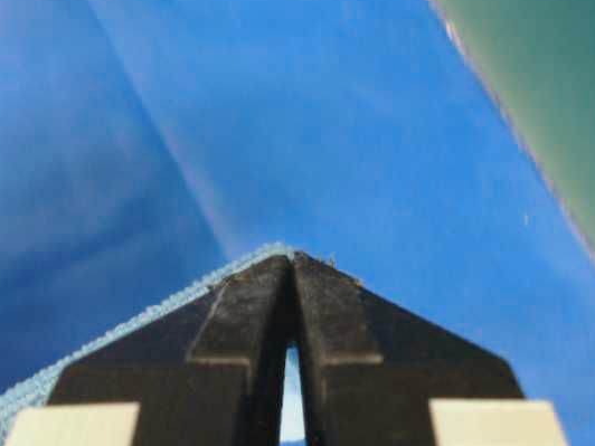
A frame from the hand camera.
the point at <356, 18> depth value	37.3 cm.
farther from viewpoint the point at <386, 116> vs the point at <405, 391>	The point at <386, 116>.
est. distance the point at <386, 116> to the point at <441, 214>	5.5 cm.
the point at <442, 102> observed depth	36.6 cm.
dist the point at <442, 102> to the point at <405, 391>	30.4 cm.
the point at <441, 214> distance to camera	34.7 cm.
the point at <39, 59> camera range	33.6 cm.
range the point at <356, 18> to the point at <39, 59>	15.6 cm.
